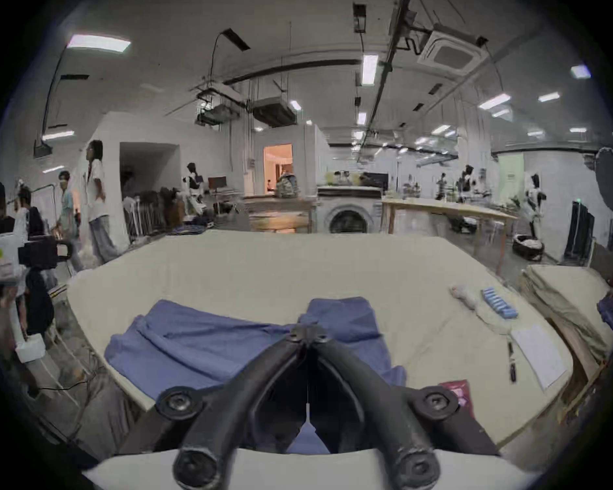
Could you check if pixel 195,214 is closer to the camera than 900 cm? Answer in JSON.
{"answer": true}

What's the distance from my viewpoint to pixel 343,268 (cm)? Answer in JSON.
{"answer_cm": 70.9}

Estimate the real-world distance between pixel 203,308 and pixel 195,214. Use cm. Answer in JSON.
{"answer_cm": 403.2}

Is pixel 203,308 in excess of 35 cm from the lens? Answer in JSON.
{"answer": true}

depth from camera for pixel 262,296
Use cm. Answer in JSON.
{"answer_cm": 54.3}

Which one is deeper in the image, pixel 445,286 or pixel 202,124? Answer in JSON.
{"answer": "pixel 202,124"}

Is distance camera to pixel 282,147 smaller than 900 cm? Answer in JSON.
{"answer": true}

